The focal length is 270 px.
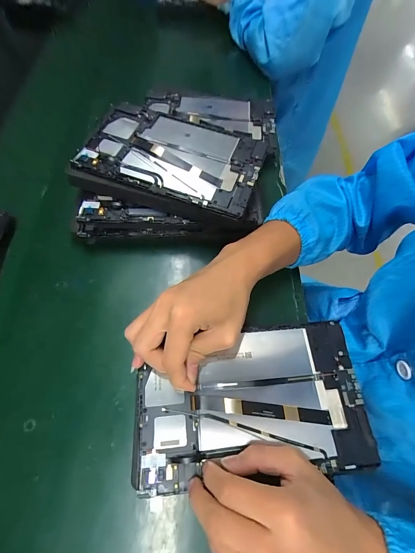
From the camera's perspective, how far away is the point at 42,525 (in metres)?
0.251

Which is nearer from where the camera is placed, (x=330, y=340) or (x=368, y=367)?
(x=330, y=340)

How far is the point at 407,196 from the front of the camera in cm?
29.1

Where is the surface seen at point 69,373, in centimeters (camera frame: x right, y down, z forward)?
(-16.1, 11.3, 31.3)

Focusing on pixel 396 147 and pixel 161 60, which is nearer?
pixel 396 147

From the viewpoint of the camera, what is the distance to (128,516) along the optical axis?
0.261 m

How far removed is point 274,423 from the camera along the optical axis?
28.0 cm

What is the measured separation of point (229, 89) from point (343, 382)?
102.3 centimetres

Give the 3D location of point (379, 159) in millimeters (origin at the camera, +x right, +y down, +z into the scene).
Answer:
(196, -133, 305)

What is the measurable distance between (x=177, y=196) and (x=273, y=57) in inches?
16.53

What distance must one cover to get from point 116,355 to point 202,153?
0.972ft

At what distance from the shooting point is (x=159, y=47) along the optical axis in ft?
2.499

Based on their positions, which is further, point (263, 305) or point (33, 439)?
point (263, 305)

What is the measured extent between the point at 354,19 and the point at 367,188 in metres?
0.484

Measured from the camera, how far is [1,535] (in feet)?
0.807

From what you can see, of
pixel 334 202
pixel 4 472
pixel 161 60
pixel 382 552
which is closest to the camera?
pixel 382 552

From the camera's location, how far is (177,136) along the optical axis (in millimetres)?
393

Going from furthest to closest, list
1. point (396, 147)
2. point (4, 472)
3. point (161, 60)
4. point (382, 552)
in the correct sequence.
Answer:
1. point (161, 60)
2. point (396, 147)
3. point (4, 472)
4. point (382, 552)

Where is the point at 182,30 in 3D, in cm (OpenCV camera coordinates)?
(-6.3, -61.2, 66.6)

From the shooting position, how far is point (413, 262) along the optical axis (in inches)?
10.00

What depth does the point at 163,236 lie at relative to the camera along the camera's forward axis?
37.5 cm

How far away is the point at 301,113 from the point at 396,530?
880mm

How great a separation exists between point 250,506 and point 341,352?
0.187 metres
